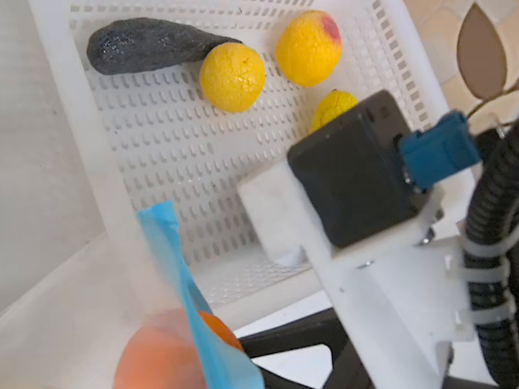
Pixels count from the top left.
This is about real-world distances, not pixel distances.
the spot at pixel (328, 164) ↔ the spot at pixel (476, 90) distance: 58.0 cm
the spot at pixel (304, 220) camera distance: 12.7 cm
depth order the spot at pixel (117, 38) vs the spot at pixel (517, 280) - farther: the spot at pixel (117, 38)
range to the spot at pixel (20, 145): 32.5 cm
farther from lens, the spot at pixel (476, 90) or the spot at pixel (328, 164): the spot at pixel (476, 90)
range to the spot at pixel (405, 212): 11.8 cm
